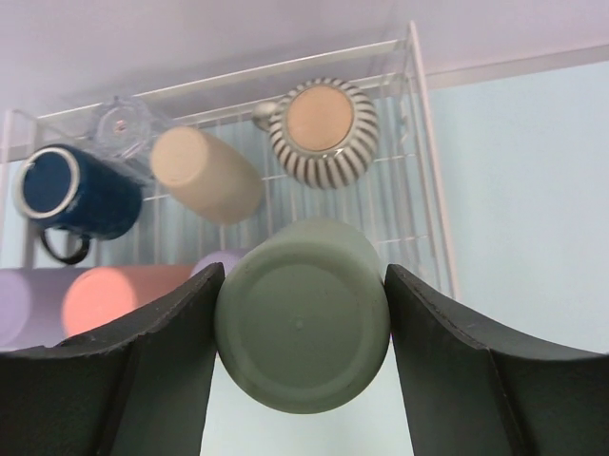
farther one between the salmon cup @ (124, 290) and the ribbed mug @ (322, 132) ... ribbed mug
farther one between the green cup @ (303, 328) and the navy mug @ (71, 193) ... navy mug
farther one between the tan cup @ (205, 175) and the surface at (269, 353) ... tan cup @ (205, 175)
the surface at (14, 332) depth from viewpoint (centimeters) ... 27
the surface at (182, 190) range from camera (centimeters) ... 30
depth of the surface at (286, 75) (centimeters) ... 39
